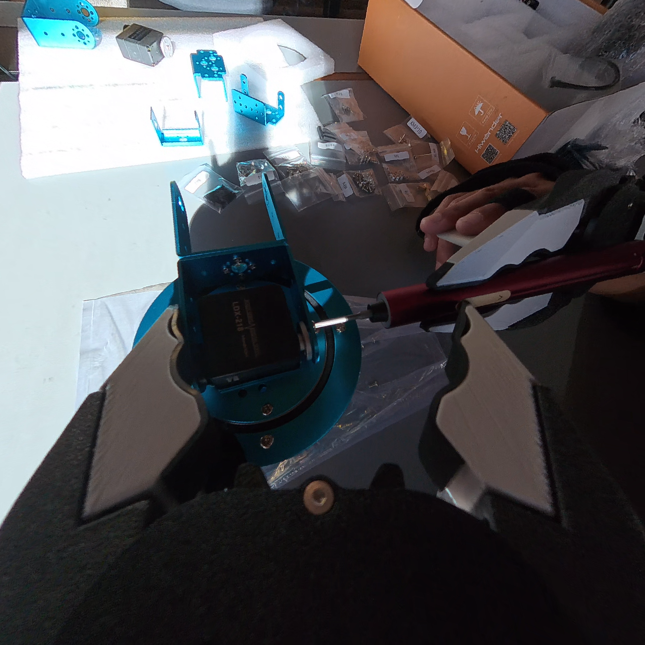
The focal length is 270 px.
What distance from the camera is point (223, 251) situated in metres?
0.129

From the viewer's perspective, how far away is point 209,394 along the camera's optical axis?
0.433 feet

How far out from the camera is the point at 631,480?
0.219 meters

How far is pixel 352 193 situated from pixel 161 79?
0.278m

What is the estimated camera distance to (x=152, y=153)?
286mm

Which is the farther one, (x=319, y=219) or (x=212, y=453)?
(x=319, y=219)

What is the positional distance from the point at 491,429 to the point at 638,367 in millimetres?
327

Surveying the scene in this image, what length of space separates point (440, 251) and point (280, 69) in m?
0.328

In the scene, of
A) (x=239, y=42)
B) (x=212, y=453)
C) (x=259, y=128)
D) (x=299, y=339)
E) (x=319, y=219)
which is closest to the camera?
(x=212, y=453)

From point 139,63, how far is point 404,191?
366 mm

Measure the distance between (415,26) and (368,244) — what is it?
0.898 feet

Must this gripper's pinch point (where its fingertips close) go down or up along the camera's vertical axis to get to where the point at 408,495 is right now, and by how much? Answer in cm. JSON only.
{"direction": "down", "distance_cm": 4.8}

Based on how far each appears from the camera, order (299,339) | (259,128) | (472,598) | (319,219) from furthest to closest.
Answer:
(259,128)
(319,219)
(299,339)
(472,598)

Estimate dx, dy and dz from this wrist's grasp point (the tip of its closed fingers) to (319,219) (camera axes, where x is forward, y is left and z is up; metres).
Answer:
(0.130, 0.003, 0.093)

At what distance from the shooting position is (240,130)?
31.6cm

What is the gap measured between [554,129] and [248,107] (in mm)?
337

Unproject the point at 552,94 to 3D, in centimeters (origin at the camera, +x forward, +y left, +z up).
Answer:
(34.0, -28.9, 28.6)

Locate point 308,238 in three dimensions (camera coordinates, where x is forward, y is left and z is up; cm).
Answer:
(27.2, 1.4, 8.5)

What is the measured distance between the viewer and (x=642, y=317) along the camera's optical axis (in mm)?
286

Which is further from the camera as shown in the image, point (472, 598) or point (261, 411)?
point (261, 411)

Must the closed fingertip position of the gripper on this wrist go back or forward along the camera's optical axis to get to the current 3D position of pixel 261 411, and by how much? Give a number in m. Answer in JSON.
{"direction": "back", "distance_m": 0.022}

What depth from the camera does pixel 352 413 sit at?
0.694ft

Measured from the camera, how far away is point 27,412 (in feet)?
0.607

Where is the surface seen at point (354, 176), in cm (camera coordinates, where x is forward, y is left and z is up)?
(31.2, -3.7, 16.8)

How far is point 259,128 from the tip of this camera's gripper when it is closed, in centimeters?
28.4

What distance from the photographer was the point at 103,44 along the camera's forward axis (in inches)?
13.44

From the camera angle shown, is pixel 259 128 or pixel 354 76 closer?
pixel 259 128
